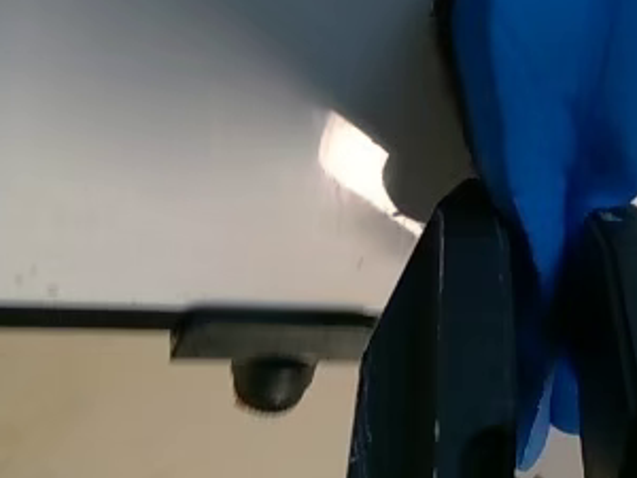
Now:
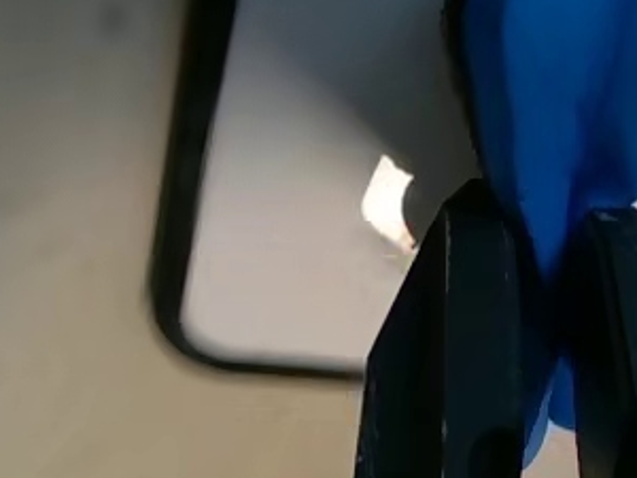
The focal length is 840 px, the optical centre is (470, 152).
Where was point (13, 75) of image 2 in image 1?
out of view
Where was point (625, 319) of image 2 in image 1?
on the gripper
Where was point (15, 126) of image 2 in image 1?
out of view
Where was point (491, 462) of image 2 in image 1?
on the gripper
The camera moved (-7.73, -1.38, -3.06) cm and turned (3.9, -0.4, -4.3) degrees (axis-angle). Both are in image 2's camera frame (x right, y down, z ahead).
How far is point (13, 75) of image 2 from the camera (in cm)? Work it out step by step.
Same point in image 1: out of view, so can't triangulate
Depth by eye ≈ 9.6 cm
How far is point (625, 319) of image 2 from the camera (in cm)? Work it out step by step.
Same point in image 1: it moves with the camera, so can't triangulate
Depth by eye ≈ 9.3 cm
